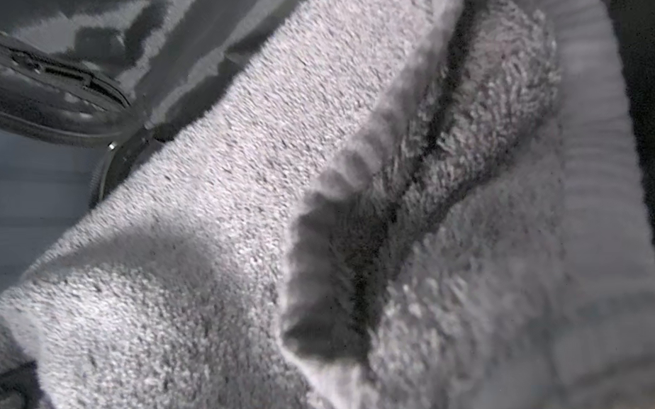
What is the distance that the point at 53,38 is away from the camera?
304 mm

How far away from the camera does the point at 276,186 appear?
0.17m

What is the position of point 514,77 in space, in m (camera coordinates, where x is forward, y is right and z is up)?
(0.104, 0.044, 0.028)

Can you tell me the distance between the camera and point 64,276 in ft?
0.77

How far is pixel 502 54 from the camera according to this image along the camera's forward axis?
0.350 ft

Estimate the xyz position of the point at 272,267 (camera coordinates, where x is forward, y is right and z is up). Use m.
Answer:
(0.164, -0.016, -0.019)

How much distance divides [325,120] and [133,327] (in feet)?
0.34

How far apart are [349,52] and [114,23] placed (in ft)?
0.66

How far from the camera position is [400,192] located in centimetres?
10.9

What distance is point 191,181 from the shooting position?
203 mm

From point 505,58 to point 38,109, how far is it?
1.082 ft

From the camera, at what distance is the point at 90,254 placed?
23.6cm

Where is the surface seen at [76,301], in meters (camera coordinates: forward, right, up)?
(0.221, -0.100, -0.037)

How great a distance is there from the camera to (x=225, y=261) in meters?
0.18

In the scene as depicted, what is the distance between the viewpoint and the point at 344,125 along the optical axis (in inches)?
5.77
